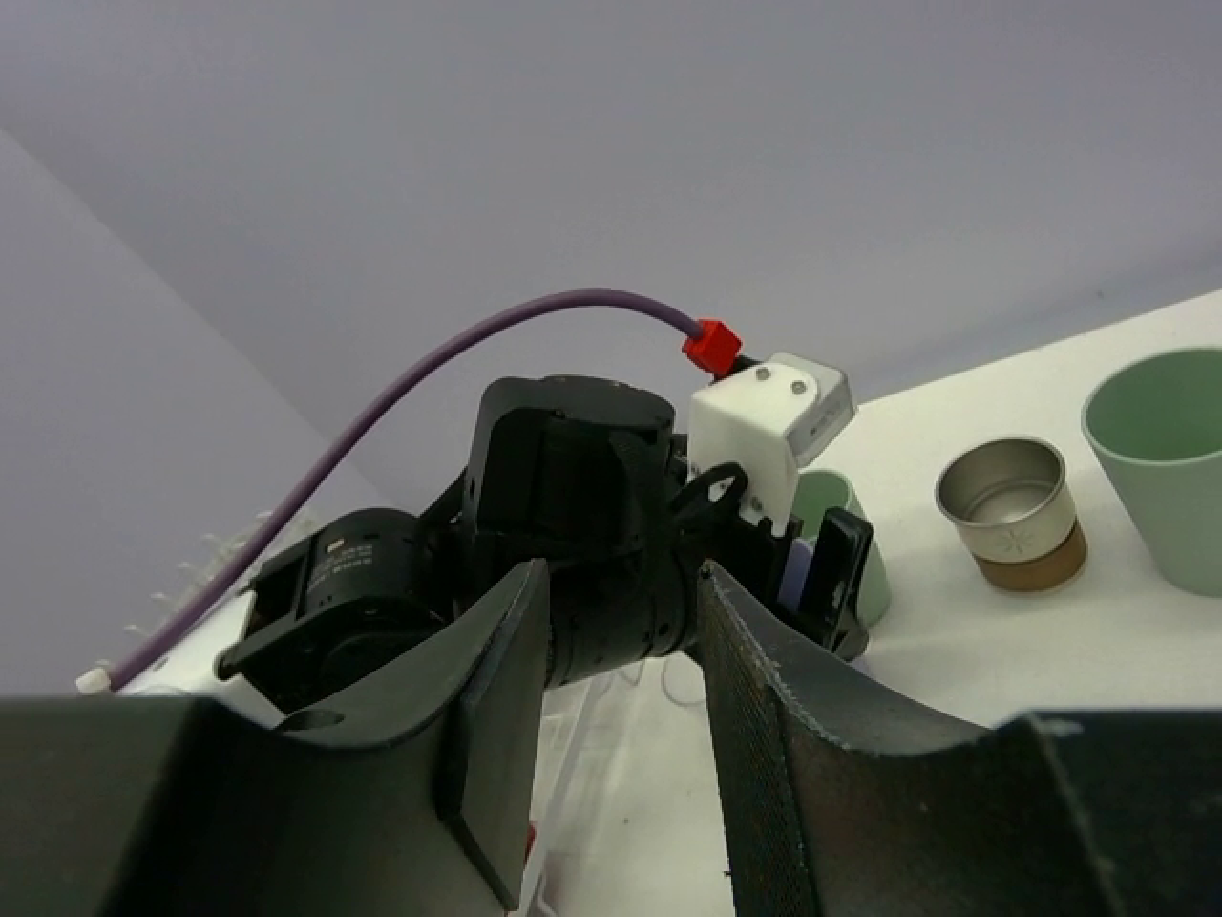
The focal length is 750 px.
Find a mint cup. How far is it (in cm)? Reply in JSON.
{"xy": [1152, 421], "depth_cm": 42.0}
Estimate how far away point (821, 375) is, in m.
0.315
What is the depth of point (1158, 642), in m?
0.426
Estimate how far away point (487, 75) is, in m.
0.646
